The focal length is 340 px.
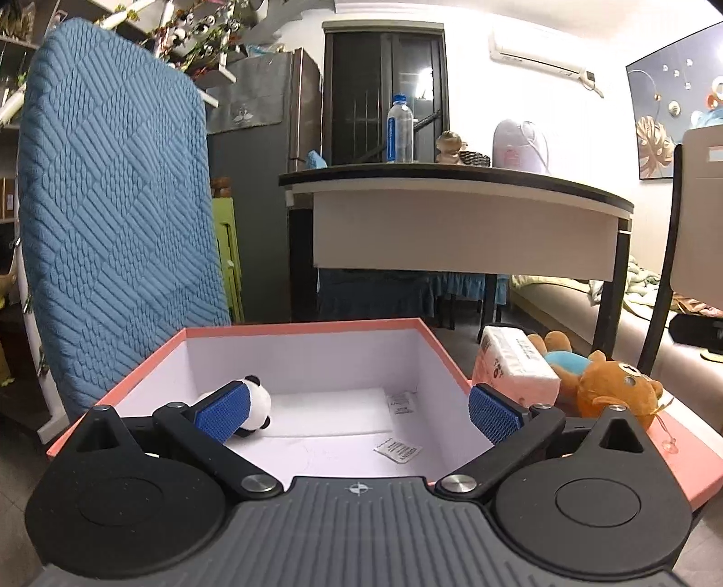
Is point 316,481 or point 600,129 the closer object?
point 316,481

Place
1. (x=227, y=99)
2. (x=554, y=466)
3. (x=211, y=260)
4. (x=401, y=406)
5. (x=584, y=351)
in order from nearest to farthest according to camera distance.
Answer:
1. (x=554, y=466)
2. (x=401, y=406)
3. (x=211, y=260)
4. (x=584, y=351)
5. (x=227, y=99)

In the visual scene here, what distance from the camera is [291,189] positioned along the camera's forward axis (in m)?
0.65

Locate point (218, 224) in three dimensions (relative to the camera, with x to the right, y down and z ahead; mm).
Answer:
(-735, -362, 1628)

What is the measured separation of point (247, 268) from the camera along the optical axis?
1.88 m

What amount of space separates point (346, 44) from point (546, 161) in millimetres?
2323

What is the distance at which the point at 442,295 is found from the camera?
2075 mm

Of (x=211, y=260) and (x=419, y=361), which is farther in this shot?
(x=211, y=260)

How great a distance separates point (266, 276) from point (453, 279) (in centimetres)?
107.0

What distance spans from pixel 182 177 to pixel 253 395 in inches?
12.55

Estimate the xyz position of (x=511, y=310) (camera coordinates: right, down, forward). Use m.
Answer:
(1.005, 0.109, 2.138)

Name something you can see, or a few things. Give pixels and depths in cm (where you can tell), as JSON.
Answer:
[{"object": "brown bear plush", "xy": [607, 385], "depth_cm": 27.9}, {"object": "tissue pack", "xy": [516, 367], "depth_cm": 28.7}, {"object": "pink box", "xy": [312, 327], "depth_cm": 44.7}, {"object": "dark-topped table", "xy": [453, 181], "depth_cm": 51.3}, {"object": "water bottle", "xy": [401, 131]}, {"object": "small panda plush", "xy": [257, 405]}]

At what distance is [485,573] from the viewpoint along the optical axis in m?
0.04

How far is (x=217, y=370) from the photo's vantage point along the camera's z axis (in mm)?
445

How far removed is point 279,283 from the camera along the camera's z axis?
6.153 feet

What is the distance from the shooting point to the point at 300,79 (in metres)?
1.65

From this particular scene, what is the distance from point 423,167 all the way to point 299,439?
436 millimetres

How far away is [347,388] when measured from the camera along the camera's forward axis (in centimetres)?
47.0
